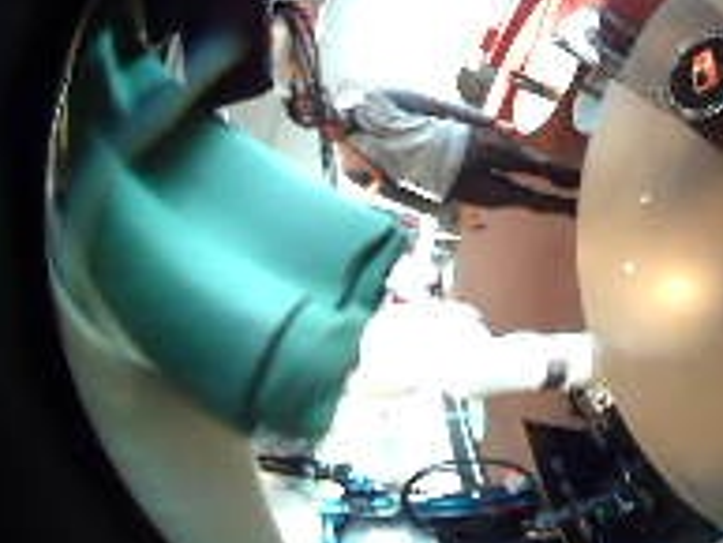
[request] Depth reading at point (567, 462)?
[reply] 0.382 m
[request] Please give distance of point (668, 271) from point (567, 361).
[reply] 0.219 m
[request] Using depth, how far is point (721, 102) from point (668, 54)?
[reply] 0.078 m
